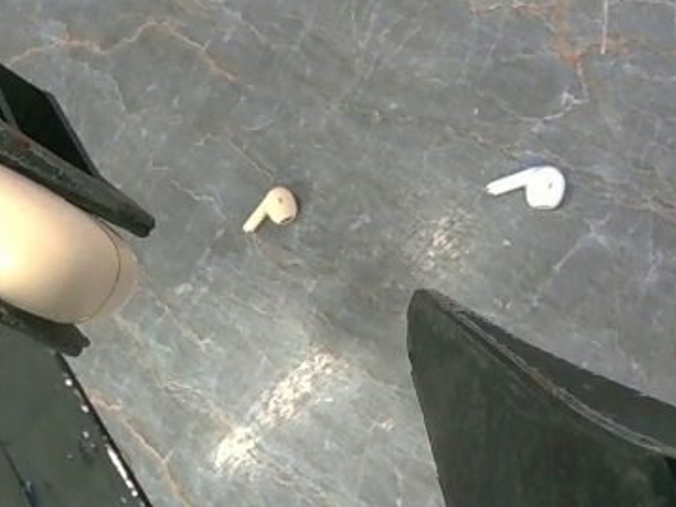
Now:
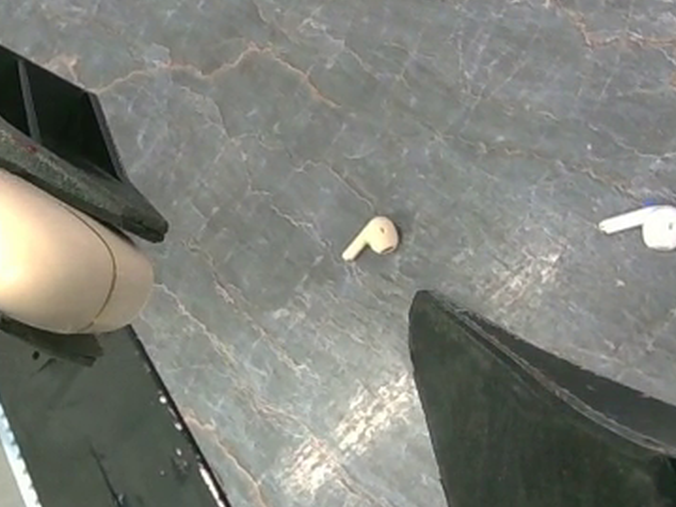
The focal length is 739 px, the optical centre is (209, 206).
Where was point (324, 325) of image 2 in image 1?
[227, 298]
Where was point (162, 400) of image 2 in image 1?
[68, 382]
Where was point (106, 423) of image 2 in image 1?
[11, 409]
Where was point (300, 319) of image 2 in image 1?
[203, 293]
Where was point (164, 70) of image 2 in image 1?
[62, 47]
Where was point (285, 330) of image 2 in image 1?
[189, 305]
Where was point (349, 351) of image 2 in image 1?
[252, 322]
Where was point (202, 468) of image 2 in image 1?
[110, 449]
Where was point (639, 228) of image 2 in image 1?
[522, 189]
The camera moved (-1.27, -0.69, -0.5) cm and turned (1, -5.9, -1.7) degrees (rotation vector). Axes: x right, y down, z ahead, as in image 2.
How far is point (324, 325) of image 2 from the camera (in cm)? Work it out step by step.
Match in image 1: (227, 298)
Lens distortion: small
Without the rotation = (227, 298) rotated by (-1, 5.9, 1.7) degrees = (301, 314)
Parallax in x = 301 - 324 = -23 px
Pixels from centre = 301 - 209 = 92 px
Depth = (focal length × move right - pixels from centre × move ahead) / parallax = (739 × (-1.27) - 92 × (-0.5)) / (-23) = (-938.53 - (-46)) / (-23) = -892.53 / (-23) = 38.8 cm
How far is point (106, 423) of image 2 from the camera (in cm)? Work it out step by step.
Match in image 1: (11, 409)
Lens distortion: small
Without the rotation = (11, 409) rotated by (-1, 5.9, 1.7) degrees = (84, 414)
Parallax in x = 84 - 106 = -22 px
Pixels from centre = 84 - 209 = -125 px
Depth = (focal length × move right - pixels from centre × move ahead) / parallax = (739 × (-1.27) - (-125) × (-0.5)) / (-22) = (-938.53 - 62.5) / (-22) = -1001.03 / (-22) = 45.5 cm
